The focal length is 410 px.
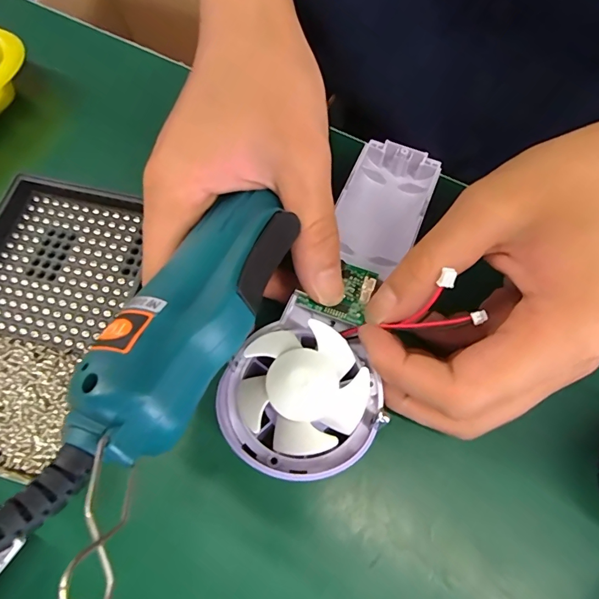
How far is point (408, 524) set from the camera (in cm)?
17.6

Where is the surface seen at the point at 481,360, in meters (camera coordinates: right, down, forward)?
(0.061, 0.020, 0.136)

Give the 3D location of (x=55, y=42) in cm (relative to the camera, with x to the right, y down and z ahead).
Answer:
(-18.3, -19.3, 30.6)

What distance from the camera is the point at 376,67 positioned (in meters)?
0.25

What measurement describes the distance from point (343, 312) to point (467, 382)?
0.06 m

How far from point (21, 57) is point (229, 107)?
0.609ft

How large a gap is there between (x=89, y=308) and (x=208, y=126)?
108mm

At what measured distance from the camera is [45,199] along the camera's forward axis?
0.732 ft

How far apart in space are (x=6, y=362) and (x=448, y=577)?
0.702 ft

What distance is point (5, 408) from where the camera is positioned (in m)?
0.18

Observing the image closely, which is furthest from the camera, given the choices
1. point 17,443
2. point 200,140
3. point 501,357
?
point 17,443

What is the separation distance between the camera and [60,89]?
28.0cm

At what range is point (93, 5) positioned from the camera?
0.80 metres

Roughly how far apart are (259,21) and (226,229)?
0.09 meters

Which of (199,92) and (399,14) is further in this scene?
(399,14)

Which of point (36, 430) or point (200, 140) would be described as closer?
point (200, 140)

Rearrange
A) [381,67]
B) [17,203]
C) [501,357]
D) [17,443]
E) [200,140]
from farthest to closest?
1. [381,67]
2. [17,203]
3. [17,443]
4. [200,140]
5. [501,357]

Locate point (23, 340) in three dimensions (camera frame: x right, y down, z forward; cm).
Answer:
(-13.1, 2.0, 19.4)

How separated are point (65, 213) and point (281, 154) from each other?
135 millimetres

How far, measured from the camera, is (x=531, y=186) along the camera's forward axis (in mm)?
143

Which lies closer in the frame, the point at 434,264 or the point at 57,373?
the point at 434,264

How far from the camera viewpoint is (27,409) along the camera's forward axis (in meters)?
0.18

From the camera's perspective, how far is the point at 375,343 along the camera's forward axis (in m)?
0.16
